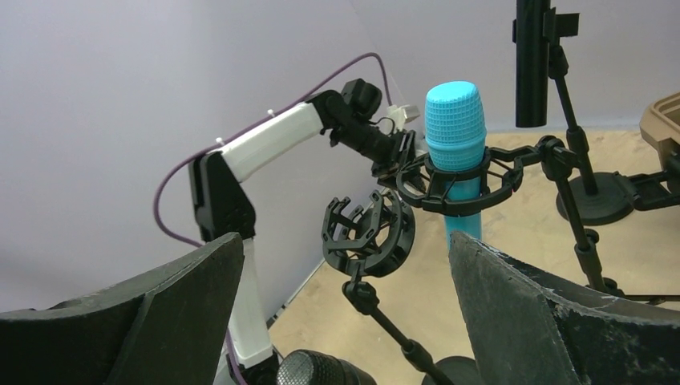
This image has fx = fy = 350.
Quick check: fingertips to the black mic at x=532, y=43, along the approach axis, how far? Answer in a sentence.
In the pointing direction, the distance still to close between the jaws and the black mic at x=532, y=43 is 322 millimetres.
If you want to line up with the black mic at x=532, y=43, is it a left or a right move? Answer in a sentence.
To center on the black mic at x=532, y=43, the arm must translate right.
